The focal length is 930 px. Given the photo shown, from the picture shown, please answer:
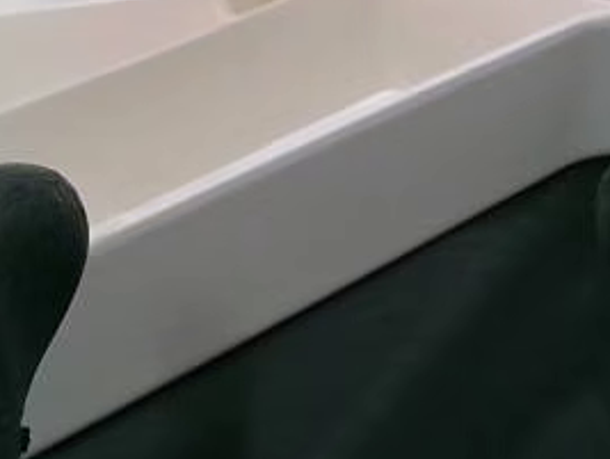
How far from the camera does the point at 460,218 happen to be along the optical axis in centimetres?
16.9

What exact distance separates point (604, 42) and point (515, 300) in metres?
0.047

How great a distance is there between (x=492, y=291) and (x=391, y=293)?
17 millimetres

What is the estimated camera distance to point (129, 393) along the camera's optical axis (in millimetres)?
151

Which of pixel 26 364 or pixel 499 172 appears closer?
pixel 26 364

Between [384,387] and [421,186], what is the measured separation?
3.4 centimetres

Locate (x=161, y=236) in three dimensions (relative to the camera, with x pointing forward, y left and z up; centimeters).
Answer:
(13.8, 2.1, -0.1)

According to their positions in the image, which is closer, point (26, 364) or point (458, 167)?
point (26, 364)

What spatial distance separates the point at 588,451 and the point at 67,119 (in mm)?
100

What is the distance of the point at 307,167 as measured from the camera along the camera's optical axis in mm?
144

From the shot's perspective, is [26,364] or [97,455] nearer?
[26,364]

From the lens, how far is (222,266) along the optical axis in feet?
0.481

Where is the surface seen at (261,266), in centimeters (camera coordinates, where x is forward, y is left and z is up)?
(15.1, 0.7, -0.6)

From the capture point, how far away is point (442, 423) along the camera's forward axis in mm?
140

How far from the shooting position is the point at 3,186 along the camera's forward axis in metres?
0.088

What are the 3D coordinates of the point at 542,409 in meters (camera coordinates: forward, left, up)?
(0.138, -0.034, -0.025)

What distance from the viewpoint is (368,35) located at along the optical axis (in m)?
0.189

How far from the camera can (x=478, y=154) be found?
0.161 m

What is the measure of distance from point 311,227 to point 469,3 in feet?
0.185

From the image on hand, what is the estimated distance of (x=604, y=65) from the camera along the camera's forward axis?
0.535ft
